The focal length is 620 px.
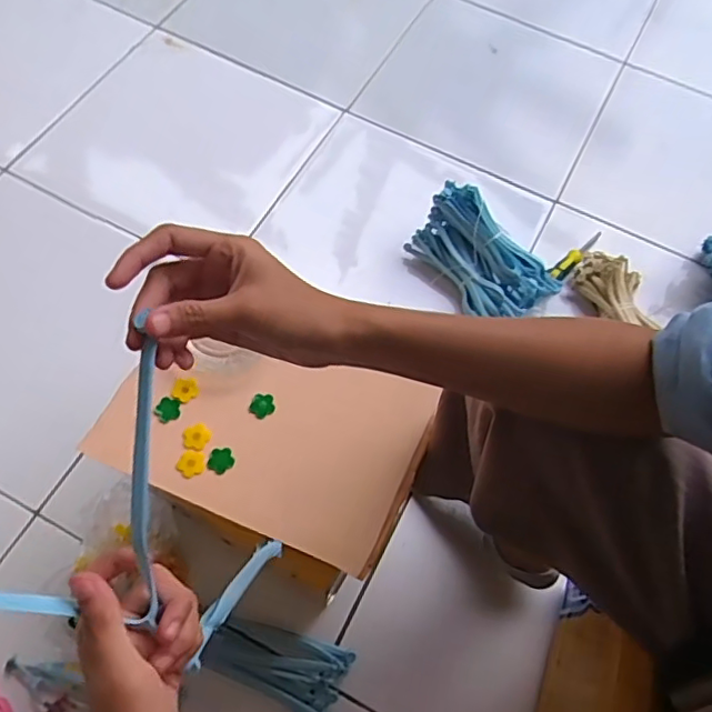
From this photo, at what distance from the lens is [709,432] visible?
1.097 feet

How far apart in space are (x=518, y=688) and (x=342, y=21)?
1299 millimetres

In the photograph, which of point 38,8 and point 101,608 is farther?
point 38,8

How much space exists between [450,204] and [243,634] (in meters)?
0.610

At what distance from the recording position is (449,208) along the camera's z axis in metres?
0.872

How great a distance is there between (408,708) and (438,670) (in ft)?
0.171

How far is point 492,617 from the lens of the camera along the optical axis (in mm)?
732

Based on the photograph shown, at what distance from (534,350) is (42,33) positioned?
47.92 inches

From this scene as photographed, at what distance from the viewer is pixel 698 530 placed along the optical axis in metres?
0.406

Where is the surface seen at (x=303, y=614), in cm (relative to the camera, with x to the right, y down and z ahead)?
(-6.1, 30.4, 73.0)

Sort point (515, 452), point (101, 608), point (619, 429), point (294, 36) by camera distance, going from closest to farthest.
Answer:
point (101, 608) < point (619, 429) < point (515, 452) < point (294, 36)

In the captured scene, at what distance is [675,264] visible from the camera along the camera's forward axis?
975mm

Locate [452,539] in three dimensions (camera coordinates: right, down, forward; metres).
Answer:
(0.117, 0.222, 0.750)

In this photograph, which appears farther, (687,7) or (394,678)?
(687,7)

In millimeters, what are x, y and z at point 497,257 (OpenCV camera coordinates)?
(196, -137, 855)

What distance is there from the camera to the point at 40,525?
30.05 inches

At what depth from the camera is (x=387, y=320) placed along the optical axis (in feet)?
1.174

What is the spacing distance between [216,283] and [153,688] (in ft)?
0.660

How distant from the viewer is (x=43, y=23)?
45.59 inches

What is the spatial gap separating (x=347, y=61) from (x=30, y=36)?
2.220 ft

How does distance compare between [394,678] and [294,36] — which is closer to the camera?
[394,678]

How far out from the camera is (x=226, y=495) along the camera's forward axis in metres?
0.546

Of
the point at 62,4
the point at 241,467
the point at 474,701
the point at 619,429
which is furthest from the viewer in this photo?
the point at 62,4
